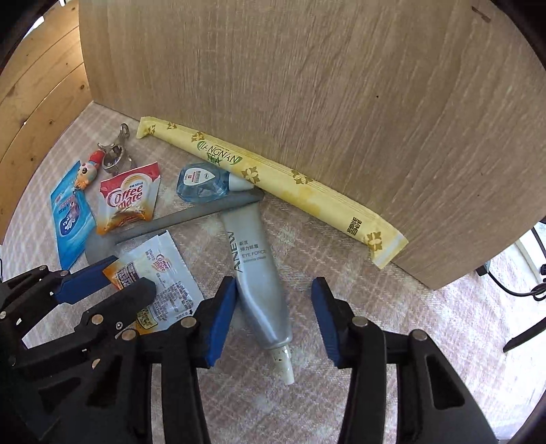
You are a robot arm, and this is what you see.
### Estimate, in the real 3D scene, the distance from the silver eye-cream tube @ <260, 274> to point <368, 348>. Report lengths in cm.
~7.0 cm

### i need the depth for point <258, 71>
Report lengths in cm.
~8.5 cm

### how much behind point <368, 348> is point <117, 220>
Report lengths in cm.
~6.2 cm

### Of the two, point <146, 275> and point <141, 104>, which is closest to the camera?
Point <146, 275>

